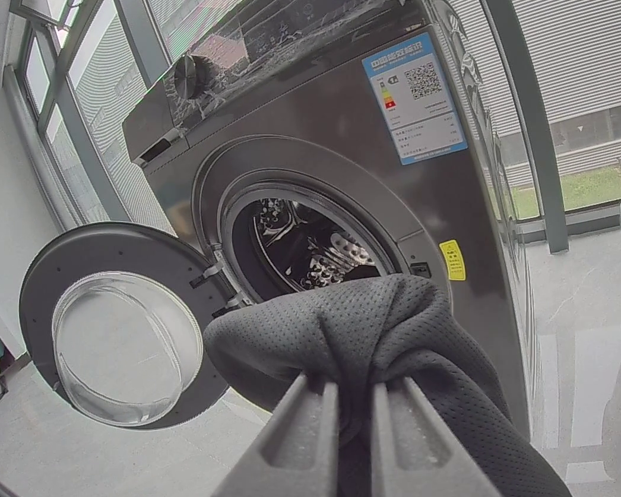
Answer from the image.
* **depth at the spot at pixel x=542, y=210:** 31.4 in
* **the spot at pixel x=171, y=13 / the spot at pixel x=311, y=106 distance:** 61.2 in
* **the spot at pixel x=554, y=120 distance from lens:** 29.1 in
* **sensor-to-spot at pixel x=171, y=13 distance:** 48.1 in
